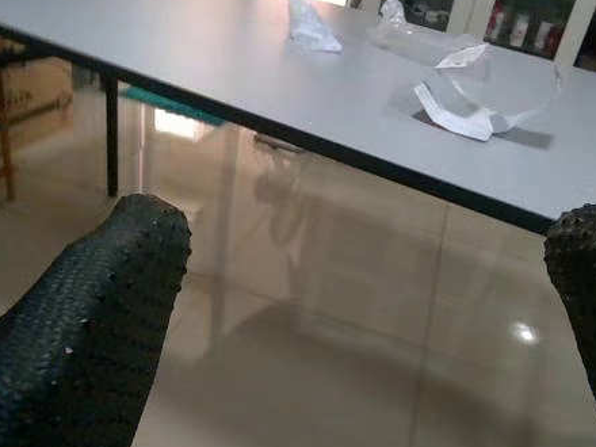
From where this photo was taken, how far away is pixel x=68, y=358?
approximately 0.063 metres
Is pixel x=151, y=371 or pixel x=99, y=60 the nearer one?
pixel x=151, y=371
What depth does the camera see pixel x=404, y=420 at?
approximately 0.984 metres
